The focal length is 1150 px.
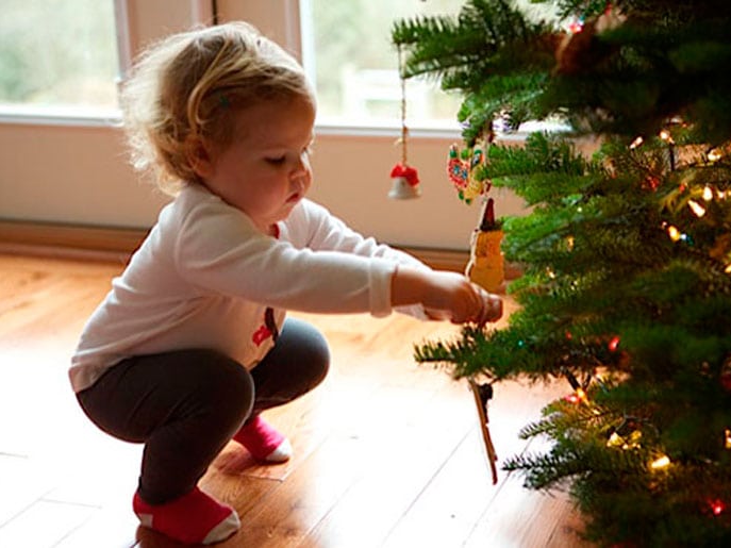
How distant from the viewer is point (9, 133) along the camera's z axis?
10.4 feet

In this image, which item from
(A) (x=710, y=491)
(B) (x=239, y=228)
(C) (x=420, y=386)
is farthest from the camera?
(C) (x=420, y=386)

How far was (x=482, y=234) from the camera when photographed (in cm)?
142

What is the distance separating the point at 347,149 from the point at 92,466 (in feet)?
4.11

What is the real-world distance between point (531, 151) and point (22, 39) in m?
2.27

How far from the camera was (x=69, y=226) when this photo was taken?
3128mm

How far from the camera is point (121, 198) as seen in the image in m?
3.08

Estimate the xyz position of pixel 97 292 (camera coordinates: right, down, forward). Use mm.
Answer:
(-629, 42, 2718)

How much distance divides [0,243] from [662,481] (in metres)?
2.40

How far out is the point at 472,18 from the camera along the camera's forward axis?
1.01 m

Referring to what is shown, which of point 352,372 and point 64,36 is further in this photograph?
point 64,36

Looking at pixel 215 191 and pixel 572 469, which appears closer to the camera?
pixel 572 469

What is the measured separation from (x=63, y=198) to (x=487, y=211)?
1.97 meters

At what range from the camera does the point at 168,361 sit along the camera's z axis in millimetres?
1563

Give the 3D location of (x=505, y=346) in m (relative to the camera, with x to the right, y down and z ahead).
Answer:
(0.14, 0.07, 1.12)

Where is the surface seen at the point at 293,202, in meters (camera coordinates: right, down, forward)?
(-0.10, -0.09, 1.54)

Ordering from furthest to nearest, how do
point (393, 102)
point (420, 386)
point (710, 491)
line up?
point (393, 102) > point (420, 386) > point (710, 491)

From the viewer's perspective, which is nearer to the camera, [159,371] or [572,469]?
[572,469]

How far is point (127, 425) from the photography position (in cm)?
159

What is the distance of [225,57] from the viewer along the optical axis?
1503 mm

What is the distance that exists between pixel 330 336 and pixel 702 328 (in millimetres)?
1448

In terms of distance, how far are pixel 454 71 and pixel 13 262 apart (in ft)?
7.18

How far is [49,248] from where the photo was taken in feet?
10.1
